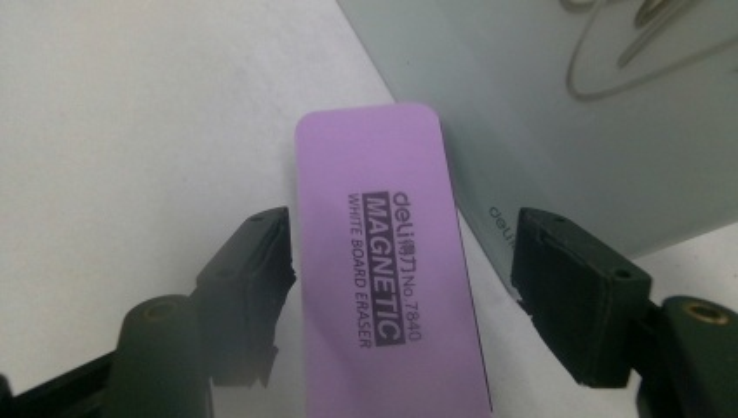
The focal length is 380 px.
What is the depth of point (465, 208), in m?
0.15
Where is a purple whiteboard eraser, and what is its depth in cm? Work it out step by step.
Pixel: (395, 364)
Opposite edges: (301, 266), (463, 260)
Apparent size = √((463 − 301)² + (266 − 260)²) = 162 px
Actual size ≈ 4.8 cm
Depth = focal length × actual size ÷ apparent size = 380 × 4.8 ÷ 162 = 11.3 cm
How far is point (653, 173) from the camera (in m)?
0.09
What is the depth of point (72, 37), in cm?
17.5
